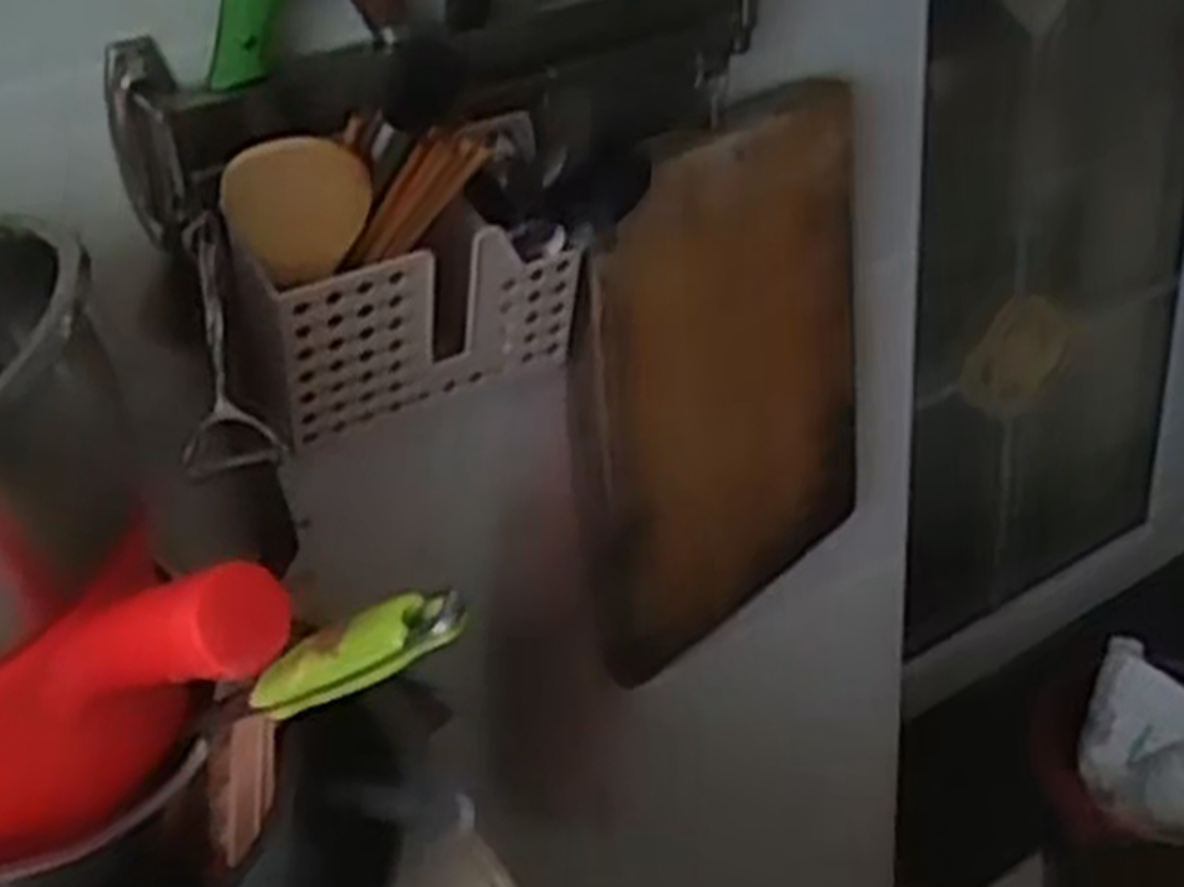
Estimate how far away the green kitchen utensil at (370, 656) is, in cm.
52.5
